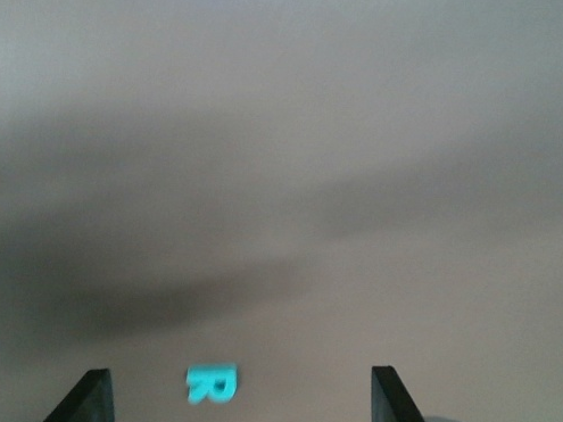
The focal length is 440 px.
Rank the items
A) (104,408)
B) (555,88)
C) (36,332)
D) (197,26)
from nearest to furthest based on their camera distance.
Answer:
(104,408) → (197,26) → (555,88) → (36,332)

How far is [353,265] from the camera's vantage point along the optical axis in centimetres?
28.9

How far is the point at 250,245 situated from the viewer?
11.00 inches

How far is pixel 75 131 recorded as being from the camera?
24.9cm

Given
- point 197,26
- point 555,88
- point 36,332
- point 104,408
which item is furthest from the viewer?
point 36,332

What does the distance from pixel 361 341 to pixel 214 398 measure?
0.366 feet

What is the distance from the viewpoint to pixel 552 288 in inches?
11.94

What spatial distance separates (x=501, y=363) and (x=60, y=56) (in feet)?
1.159

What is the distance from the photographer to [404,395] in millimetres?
127

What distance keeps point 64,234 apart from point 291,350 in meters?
0.170

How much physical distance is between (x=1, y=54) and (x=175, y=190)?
0.387 feet

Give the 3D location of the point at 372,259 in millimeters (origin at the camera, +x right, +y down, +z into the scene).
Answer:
(59, 32, 288)

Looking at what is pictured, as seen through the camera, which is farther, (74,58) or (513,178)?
(513,178)

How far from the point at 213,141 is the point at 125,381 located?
18.6cm

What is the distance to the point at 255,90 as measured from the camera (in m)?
0.247

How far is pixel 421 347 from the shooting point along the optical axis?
0.314m

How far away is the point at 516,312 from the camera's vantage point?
308 mm

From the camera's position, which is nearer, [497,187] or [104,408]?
[104,408]

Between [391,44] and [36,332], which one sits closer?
[391,44]

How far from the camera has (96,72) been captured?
9.42 inches

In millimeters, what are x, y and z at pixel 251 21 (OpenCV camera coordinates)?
(-16, -102, 235)

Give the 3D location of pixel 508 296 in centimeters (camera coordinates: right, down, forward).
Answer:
(15.6, 5.9, 30.3)

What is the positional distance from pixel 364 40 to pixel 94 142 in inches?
6.42
